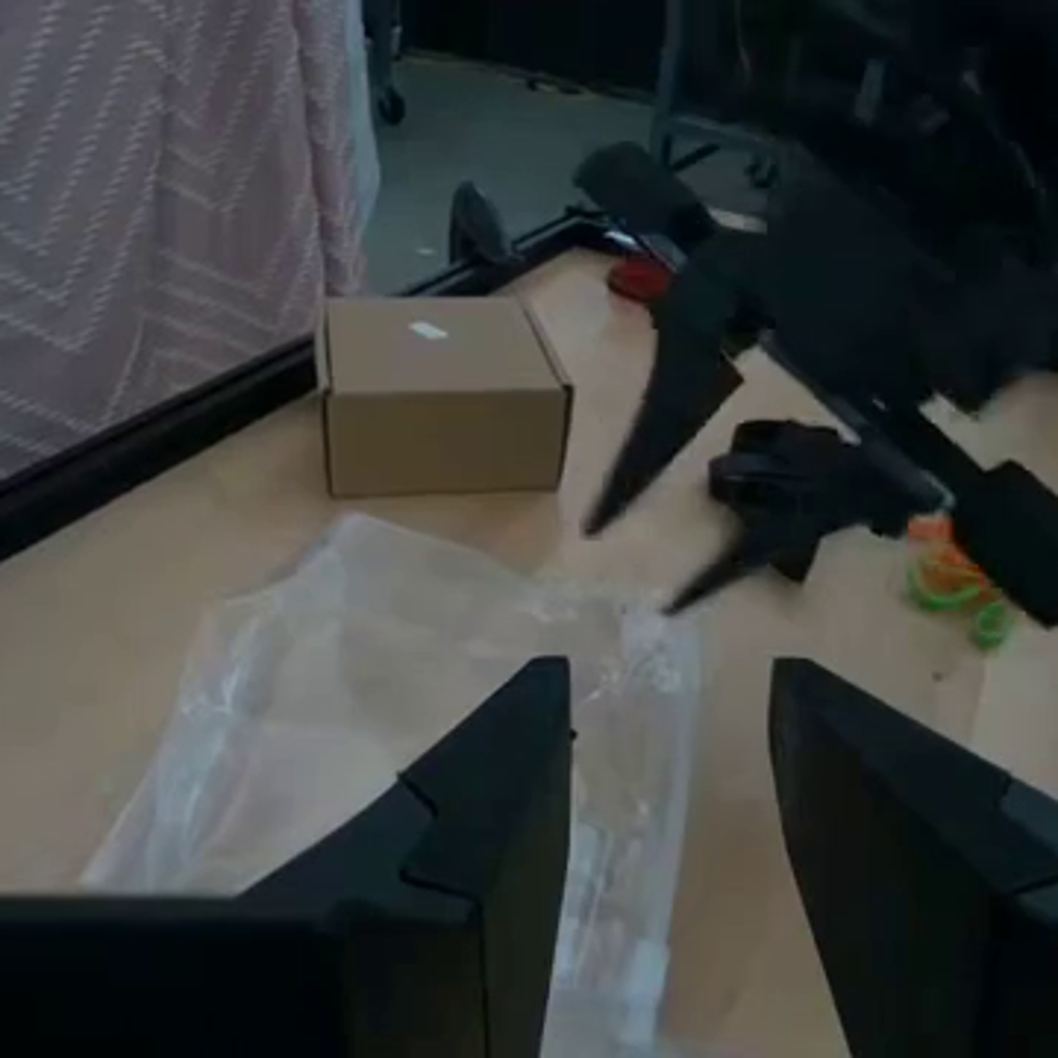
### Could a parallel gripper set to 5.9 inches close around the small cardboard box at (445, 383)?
Yes

